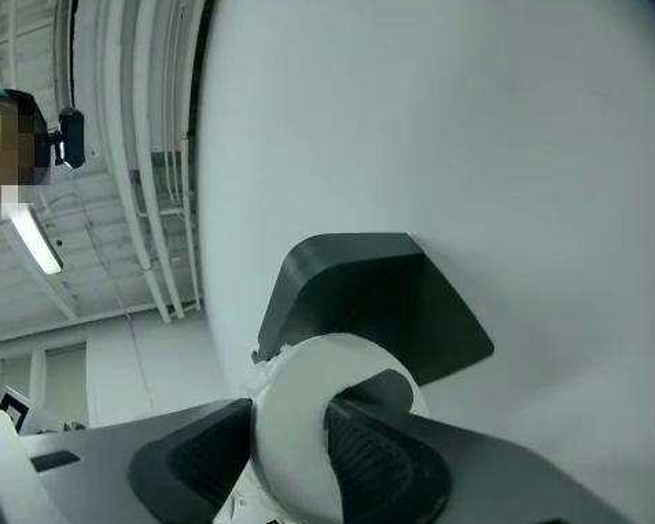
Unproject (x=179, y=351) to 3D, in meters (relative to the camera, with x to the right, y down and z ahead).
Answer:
(-1.667, 0.992, 1.824)

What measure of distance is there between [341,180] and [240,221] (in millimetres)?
373

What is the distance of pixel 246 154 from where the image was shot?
0.415 metres

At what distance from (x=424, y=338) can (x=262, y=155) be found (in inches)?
14.63

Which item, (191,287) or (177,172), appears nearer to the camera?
(177,172)

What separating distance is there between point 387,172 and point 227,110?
62.2cm

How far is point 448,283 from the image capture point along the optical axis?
13.4cm

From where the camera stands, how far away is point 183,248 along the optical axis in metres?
1.942

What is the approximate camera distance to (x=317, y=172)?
0.236 metres

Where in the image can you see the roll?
(301,453)

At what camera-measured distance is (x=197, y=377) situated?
66.57 inches

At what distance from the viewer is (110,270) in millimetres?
1524

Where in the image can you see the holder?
(378, 303)

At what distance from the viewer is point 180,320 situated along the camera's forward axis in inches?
83.80

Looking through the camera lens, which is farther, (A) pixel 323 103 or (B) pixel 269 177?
(B) pixel 269 177

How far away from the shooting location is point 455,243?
13.0 centimetres

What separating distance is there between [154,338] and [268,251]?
2549 mm

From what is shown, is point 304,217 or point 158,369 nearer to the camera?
point 304,217

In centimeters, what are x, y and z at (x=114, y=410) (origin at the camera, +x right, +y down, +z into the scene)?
(-204.7, 140.8, 103.5)
